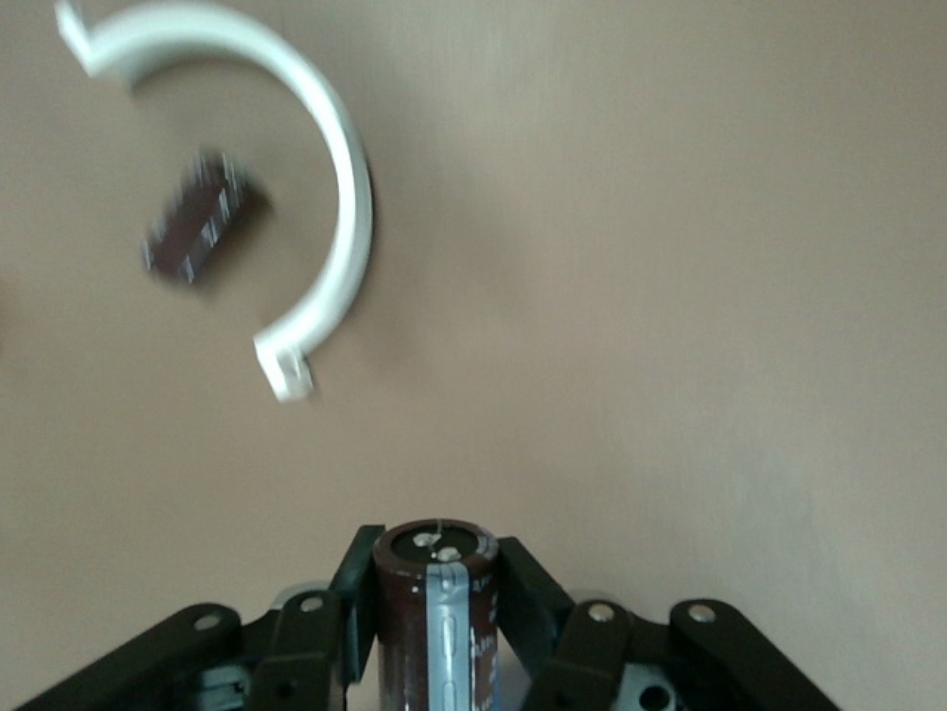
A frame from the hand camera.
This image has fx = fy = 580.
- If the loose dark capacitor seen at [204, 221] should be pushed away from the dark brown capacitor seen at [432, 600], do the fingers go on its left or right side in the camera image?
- right
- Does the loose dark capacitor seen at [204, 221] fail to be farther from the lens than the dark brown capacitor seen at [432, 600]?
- no
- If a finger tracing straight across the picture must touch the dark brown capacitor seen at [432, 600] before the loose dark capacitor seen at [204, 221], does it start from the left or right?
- right
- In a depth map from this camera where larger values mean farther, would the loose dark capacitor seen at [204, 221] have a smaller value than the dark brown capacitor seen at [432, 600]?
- no
